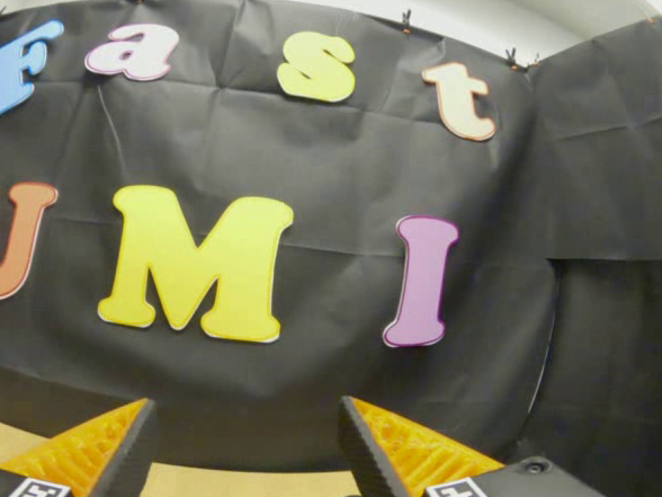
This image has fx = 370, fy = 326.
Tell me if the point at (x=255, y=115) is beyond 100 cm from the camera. No.
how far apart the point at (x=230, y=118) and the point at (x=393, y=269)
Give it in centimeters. 48.5 cm.
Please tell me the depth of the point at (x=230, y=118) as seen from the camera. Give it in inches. 26.6 in.
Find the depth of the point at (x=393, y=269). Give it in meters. 0.725 m.
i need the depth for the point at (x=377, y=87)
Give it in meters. 0.807 m.
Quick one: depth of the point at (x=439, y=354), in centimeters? 75.3 cm.
